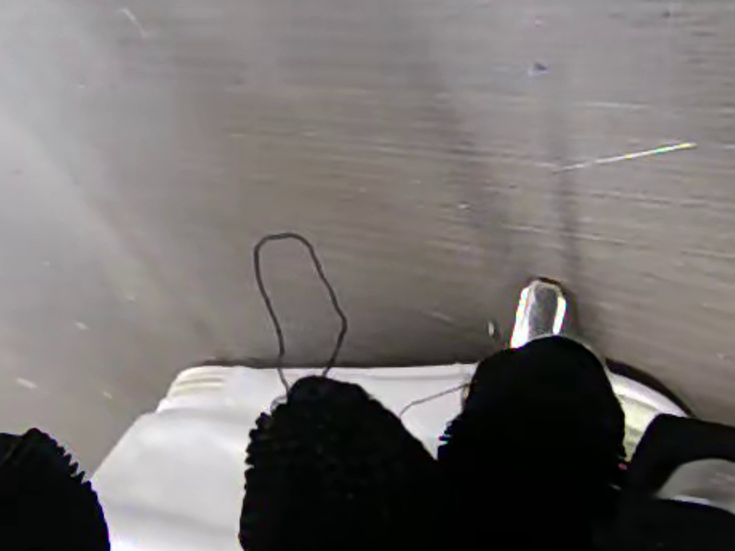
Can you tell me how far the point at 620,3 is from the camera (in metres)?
0.158

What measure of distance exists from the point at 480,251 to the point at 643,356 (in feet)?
0.152

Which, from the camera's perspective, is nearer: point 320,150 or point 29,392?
point 320,150

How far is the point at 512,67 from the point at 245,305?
0.479 feet

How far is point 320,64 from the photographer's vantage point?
206mm

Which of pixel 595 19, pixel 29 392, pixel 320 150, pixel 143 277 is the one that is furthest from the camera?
pixel 29 392

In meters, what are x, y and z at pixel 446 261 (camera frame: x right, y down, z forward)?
(0.020, -0.003, 0.225)

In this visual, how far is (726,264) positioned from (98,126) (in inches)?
7.39

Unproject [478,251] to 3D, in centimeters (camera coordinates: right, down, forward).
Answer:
(2.7, -0.5, 21.6)

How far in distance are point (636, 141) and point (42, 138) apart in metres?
0.205

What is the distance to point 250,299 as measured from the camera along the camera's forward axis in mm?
292

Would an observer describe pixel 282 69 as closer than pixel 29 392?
Yes

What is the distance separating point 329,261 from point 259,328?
2.35 inches

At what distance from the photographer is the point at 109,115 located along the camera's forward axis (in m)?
0.268

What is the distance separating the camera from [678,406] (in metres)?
0.210

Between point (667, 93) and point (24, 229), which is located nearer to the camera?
point (667, 93)

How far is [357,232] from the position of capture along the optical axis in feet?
0.779

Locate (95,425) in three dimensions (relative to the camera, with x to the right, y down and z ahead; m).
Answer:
(-0.152, 0.084, 0.479)

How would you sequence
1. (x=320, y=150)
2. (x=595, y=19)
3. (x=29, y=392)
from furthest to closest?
(x=29, y=392), (x=320, y=150), (x=595, y=19)

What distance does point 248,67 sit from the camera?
8.70 inches

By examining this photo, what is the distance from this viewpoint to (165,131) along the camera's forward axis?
257 millimetres

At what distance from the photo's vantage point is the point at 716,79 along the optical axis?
157 millimetres
